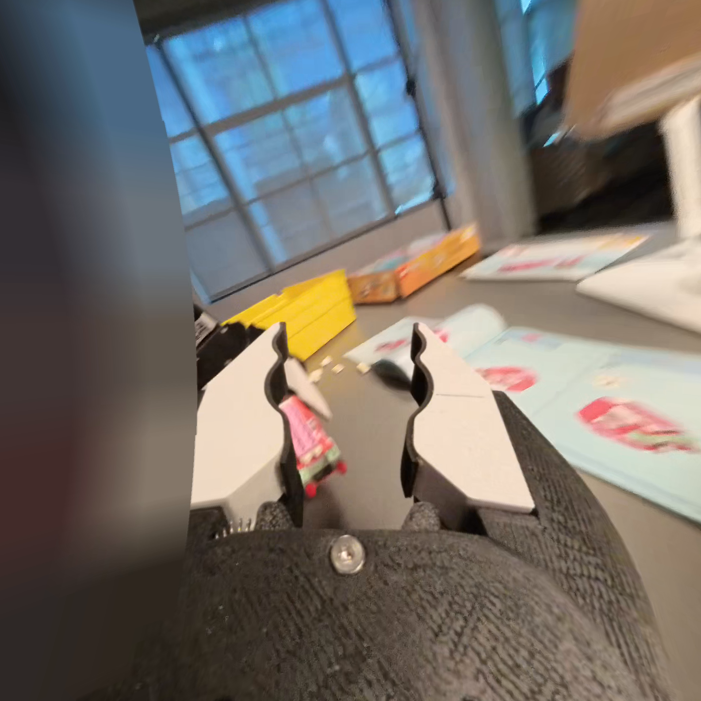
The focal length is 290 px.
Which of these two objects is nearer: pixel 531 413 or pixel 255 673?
pixel 255 673

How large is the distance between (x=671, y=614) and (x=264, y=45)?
3.846 m

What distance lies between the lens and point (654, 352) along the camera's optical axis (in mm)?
217

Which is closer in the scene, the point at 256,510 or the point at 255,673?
the point at 255,673

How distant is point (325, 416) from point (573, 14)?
5.383m

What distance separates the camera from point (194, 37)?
2.443 meters

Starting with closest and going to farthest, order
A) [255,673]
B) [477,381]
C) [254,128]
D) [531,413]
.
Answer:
[255,673]
[477,381]
[531,413]
[254,128]

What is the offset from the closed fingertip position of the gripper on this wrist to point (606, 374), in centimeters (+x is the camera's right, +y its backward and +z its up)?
(18.9, -6.3, -3.1)

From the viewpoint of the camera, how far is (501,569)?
0.158 ft

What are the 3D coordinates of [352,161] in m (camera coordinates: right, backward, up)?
(0.021, -3.050, 1.959)

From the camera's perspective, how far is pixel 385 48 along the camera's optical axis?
2.890 meters

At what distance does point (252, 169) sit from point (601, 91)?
3154 millimetres

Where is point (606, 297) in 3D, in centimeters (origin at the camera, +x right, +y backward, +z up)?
(26.2, -30.0, 5.4)

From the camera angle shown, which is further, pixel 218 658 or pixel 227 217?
pixel 227 217

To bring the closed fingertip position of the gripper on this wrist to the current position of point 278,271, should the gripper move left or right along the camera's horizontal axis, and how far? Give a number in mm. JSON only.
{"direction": "left", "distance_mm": 752}

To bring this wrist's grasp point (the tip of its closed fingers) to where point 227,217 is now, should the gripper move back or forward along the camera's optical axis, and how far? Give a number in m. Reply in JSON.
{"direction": "forward", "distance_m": 2.699}

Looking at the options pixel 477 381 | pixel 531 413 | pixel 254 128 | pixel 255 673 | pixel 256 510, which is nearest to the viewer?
pixel 255 673

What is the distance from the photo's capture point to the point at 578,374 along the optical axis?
0.227 metres

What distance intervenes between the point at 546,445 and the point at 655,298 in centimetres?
30.6

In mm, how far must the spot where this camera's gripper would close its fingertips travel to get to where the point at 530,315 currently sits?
280

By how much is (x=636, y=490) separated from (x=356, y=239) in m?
3.286

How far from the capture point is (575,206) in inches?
121.89

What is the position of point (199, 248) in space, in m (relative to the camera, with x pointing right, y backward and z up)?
(-1.469, -2.854, 0.994)

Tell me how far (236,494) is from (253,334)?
0.243 metres

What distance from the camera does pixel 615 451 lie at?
166mm

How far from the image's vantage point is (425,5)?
9.224 ft

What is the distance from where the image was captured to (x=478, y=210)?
3.444 m
